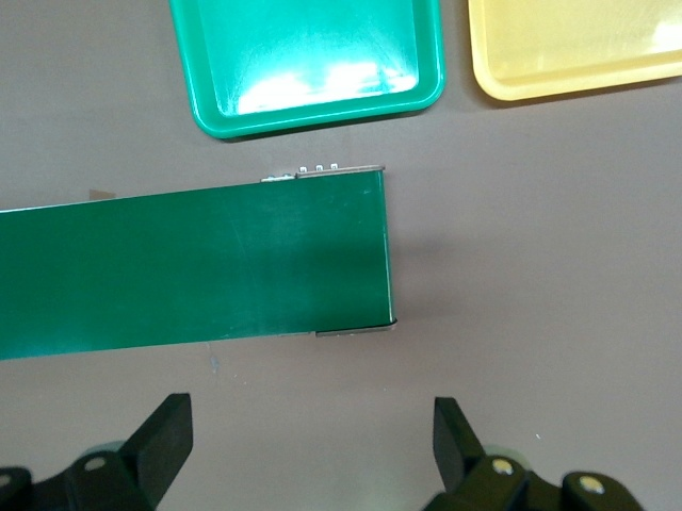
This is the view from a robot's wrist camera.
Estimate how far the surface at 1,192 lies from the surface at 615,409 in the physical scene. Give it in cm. The real-world distance between the surface at 615,409 and the surface at 1,192 is approximately 76.1 cm.
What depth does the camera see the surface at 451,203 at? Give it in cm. In this image, the depth of the surface at 451,203 is roughly 44.9 cm.
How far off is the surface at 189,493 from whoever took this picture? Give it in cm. From the viewpoint of this photo, the surface at 189,493 is 54.0 cm away.
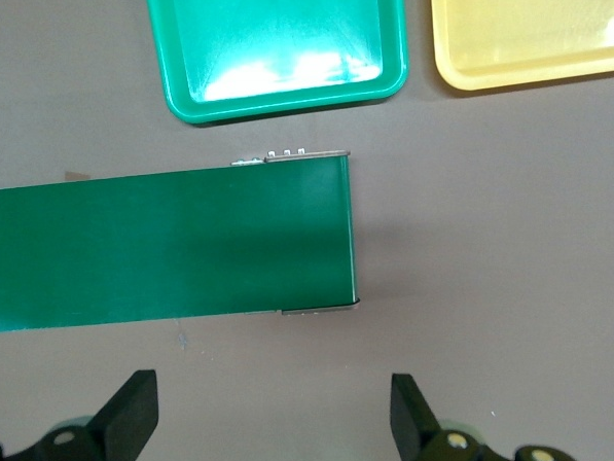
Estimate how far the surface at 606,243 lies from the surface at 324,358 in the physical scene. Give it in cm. The real-world distance between the surface at 324,358 and the surface at 606,243 is approximately 36.2 cm.
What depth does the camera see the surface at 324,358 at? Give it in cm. In this image, the depth of the surface at 324,358 is roughly 49.7 cm.
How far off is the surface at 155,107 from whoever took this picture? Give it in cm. From the viewpoint of this photo, the surface at 155,107 is 43.9 cm away.
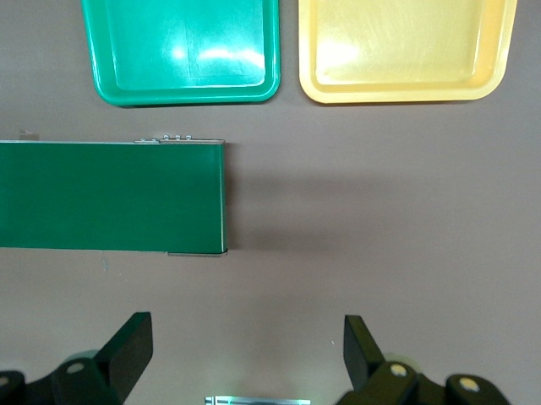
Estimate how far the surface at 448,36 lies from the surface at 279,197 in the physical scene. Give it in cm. The real-world distance between the surface at 279,197 and the surface at 448,36 is approximately 31.7 cm.
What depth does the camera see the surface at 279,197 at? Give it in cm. In this image, the depth of the surface at 279,197 is roughly 50.1 cm.
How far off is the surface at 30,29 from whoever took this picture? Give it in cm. From the viewpoint of this photo, the surface at 30,29 is 44.9 cm away.
